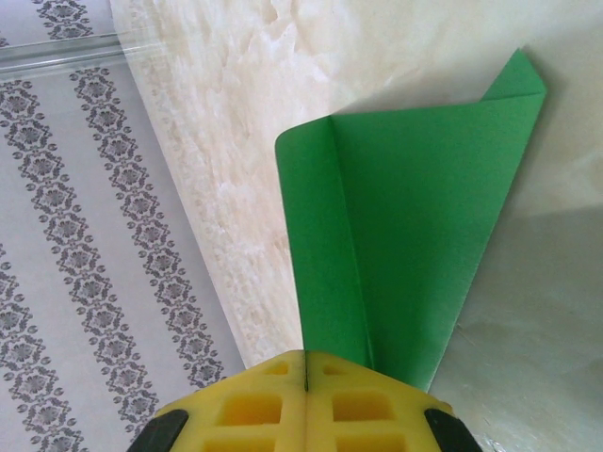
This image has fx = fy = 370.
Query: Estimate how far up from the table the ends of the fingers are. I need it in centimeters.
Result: 5.4 cm
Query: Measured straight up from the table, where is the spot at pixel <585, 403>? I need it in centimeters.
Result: 0.0 cm
